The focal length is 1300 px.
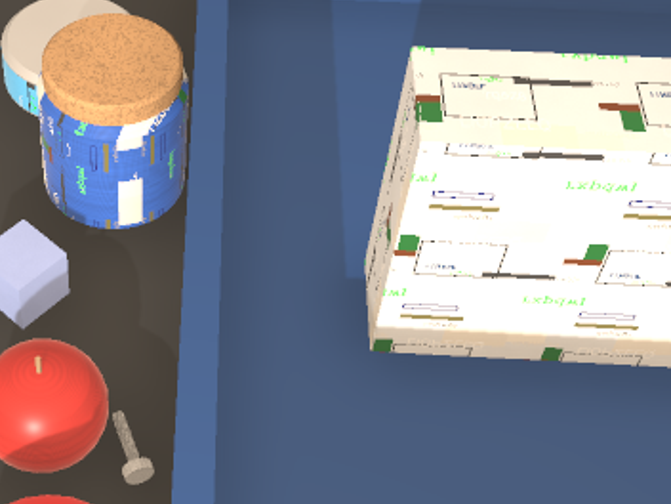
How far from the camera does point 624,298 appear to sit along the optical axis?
2.122 ft

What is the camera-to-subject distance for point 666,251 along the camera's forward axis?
618 mm

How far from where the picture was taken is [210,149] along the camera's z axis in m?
0.527

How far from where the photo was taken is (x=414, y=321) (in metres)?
0.658

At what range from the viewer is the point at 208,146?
20.80 inches

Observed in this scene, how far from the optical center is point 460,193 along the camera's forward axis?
581 millimetres

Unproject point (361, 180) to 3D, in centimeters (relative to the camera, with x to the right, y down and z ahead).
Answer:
(1.4, -4.1, 75.2)

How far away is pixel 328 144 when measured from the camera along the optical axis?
0.768m

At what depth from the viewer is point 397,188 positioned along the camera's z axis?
2.003ft

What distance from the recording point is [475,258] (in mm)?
619
